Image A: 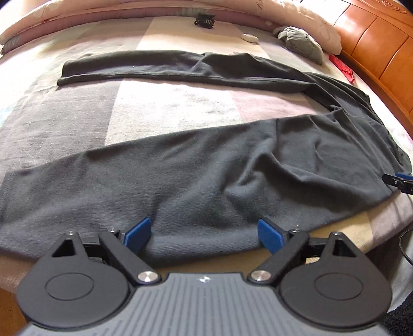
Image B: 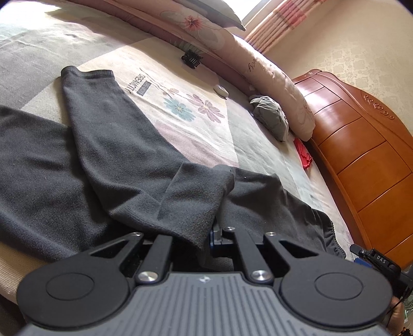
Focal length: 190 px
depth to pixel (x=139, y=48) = 454 millimeters
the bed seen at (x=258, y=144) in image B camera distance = 508 millimeters
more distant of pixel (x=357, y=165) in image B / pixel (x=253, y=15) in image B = pixel (x=253, y=15) in image B
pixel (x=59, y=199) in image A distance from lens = 147 millimeters
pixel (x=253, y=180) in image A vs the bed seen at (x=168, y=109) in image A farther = the bed seen at (x=168, y=109) in image A
